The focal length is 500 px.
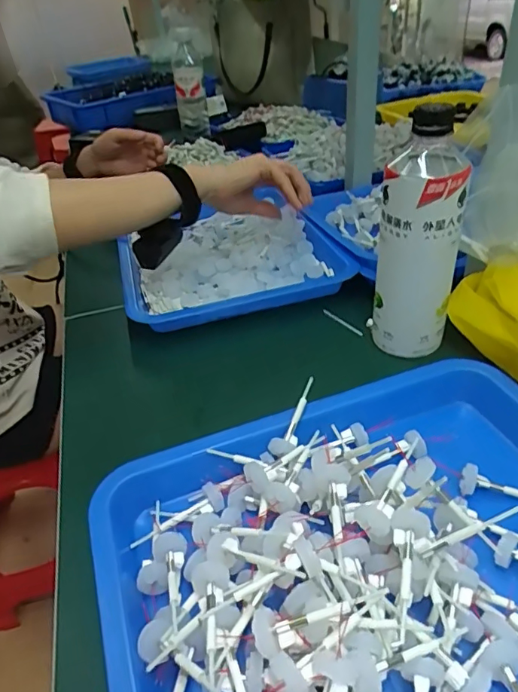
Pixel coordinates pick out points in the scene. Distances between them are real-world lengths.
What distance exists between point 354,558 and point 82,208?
379 mm

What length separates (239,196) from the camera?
1.894ft

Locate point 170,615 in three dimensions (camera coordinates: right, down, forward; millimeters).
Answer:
(-49, 148, 277)

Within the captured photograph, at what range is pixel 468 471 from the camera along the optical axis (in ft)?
1.160

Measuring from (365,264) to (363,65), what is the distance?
31.0 centimetres

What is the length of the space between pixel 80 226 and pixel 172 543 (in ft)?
1.083

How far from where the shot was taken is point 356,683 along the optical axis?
0.225 meters

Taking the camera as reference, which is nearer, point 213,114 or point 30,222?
point 30,222

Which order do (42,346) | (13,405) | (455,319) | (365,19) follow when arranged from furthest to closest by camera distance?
(42,346) > (13,405) > (365,19) > (455,319)

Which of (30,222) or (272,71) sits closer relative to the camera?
(30,222)

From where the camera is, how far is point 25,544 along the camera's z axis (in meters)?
1.251

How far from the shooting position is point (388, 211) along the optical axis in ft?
1.360

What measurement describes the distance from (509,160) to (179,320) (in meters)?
0.337

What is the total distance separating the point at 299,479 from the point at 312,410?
0.221ft

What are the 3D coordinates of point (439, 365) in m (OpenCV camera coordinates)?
(0.149, 0.016, 0.416)

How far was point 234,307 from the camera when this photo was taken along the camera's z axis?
1.771 ft

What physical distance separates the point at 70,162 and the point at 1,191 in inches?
16.34

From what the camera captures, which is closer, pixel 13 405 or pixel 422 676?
pixel 422 676

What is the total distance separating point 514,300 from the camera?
413 millimetres

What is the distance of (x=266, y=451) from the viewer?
37.5 cm

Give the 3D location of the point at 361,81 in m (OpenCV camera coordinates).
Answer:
(0.142, -0.369, 0.701)

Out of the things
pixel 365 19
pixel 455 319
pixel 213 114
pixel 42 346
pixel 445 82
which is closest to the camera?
pixel 455 319

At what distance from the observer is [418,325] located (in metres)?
0.464
